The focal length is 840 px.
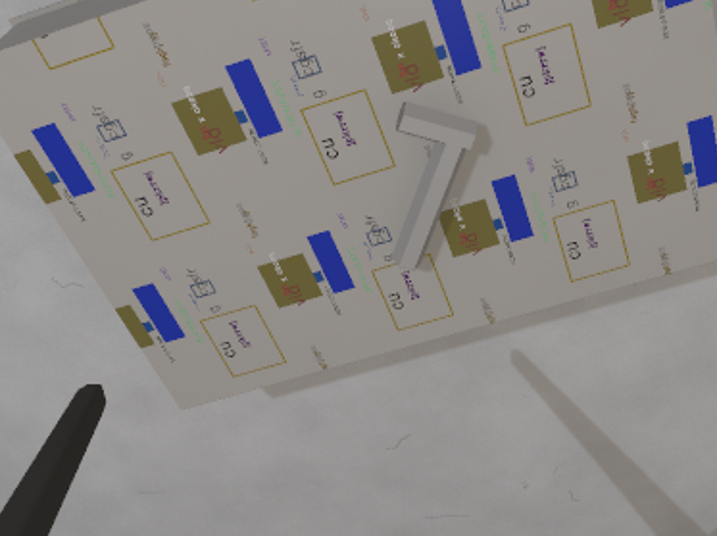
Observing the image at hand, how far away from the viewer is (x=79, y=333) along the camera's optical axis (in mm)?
302

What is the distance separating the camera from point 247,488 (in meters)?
0.348

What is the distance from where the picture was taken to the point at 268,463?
1.113 ft

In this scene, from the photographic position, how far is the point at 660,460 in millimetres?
336

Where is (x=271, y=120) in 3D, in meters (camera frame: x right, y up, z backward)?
(-0.022, 0.038, -0.214)

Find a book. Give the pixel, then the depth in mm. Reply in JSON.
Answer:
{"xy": [308, 70], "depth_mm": 206}

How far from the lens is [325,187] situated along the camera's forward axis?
0.226 metres

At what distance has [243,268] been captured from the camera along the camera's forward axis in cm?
24.2

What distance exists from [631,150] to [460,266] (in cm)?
5.8

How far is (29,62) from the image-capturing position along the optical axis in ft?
0.679

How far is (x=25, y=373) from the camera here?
314 millimetres

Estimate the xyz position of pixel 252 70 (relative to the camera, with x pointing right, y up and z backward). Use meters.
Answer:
(-0.026, 0.049, -0.206)

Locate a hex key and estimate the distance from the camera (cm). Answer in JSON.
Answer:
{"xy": [435, 175], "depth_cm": 21.4}
